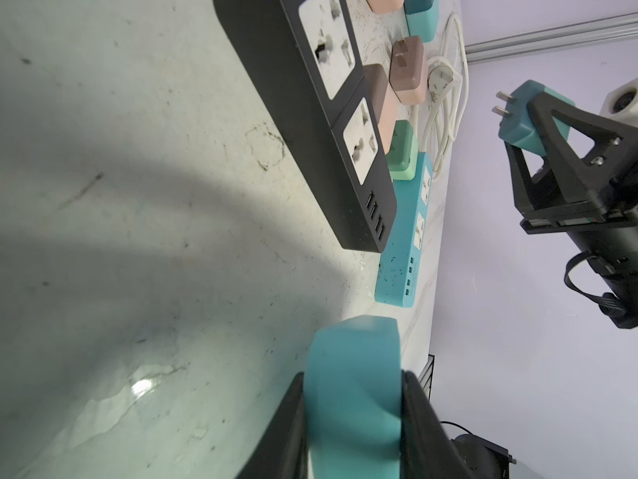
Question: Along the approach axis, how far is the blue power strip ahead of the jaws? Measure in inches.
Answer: Roughly 7.0 inches.

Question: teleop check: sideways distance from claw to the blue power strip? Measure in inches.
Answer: Right: 1.9 inches.

